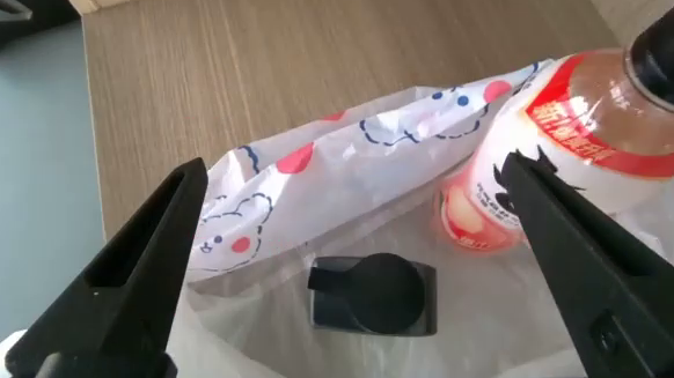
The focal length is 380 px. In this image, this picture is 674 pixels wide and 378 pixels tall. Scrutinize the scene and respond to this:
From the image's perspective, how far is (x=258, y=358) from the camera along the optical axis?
0.259 m

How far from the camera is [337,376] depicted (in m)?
0.251

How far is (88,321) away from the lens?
2.57 inches

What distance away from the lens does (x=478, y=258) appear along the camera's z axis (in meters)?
0.284

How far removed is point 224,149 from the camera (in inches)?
12.27

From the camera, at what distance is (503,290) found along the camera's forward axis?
0.274 meters

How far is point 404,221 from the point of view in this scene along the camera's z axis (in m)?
0.294
